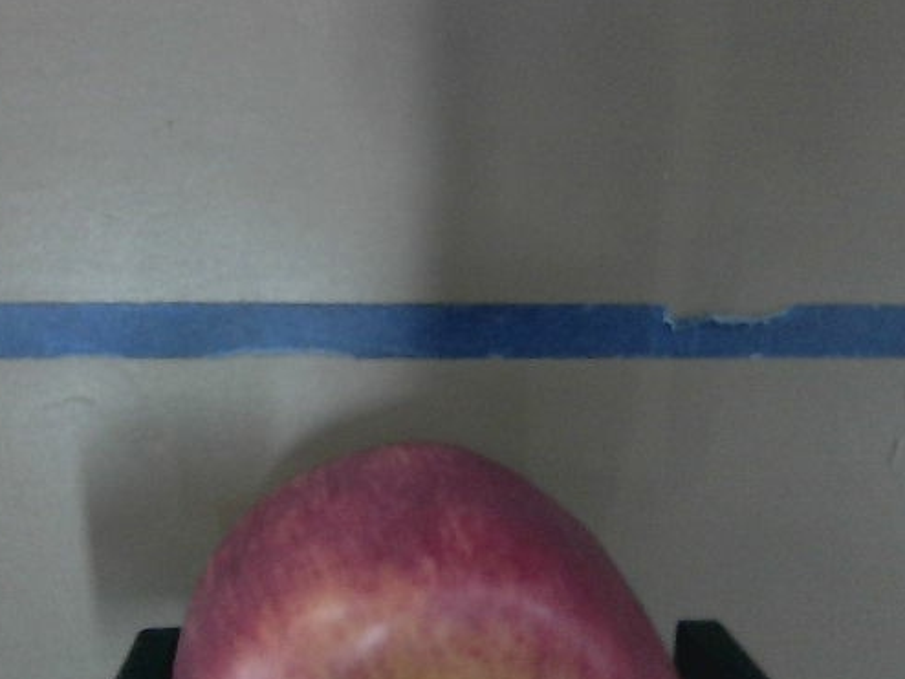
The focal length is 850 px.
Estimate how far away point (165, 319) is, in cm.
15.0
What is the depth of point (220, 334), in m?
0.151
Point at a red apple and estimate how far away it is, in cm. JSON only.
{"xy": [409, 615], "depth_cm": 11.9}
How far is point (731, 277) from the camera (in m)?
0.151
